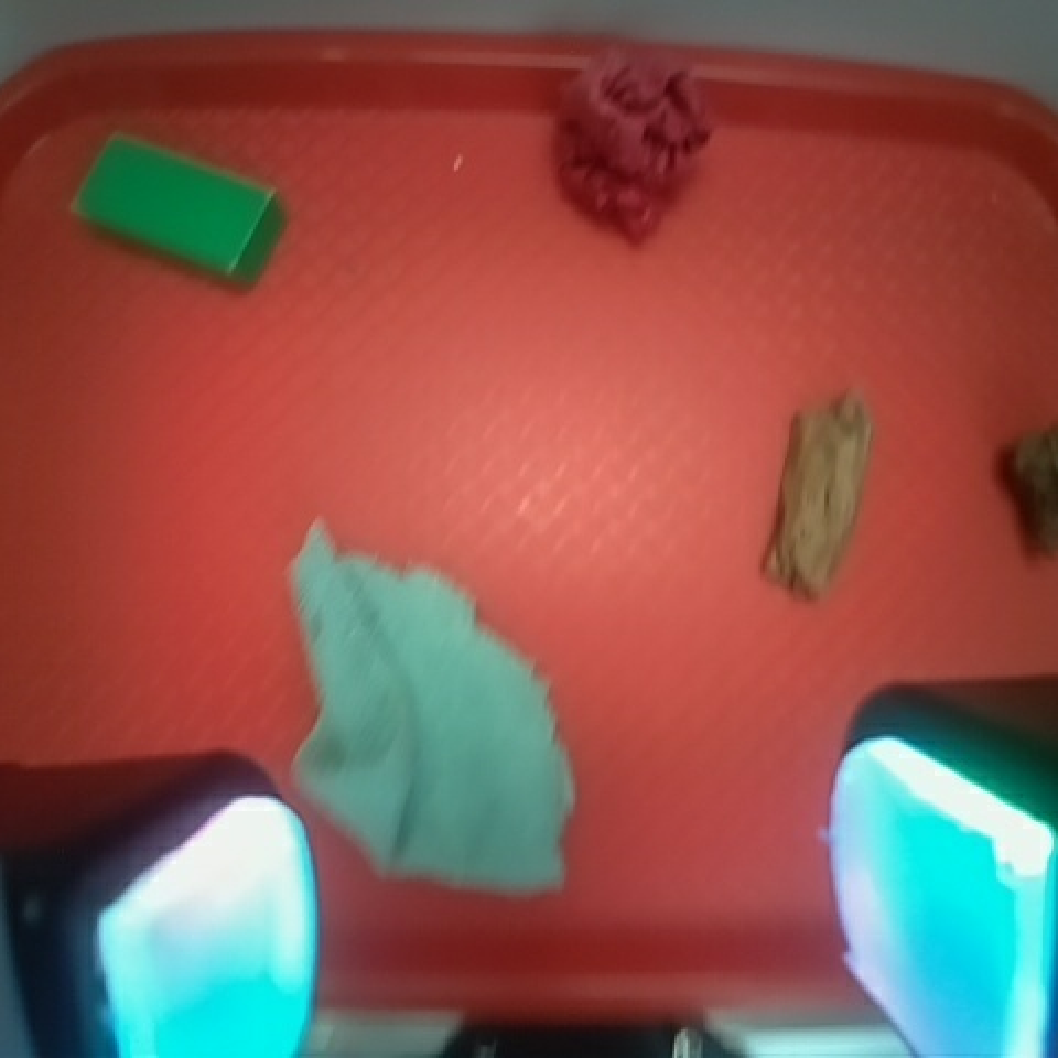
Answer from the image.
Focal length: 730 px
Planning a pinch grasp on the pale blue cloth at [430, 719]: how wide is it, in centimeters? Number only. 6.6
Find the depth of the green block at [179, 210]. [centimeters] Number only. 22.1
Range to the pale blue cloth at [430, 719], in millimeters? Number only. 210
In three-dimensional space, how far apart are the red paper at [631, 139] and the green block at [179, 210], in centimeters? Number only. 14.3
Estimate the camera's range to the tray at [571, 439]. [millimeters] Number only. 233
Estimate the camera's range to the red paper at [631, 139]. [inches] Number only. 8.1
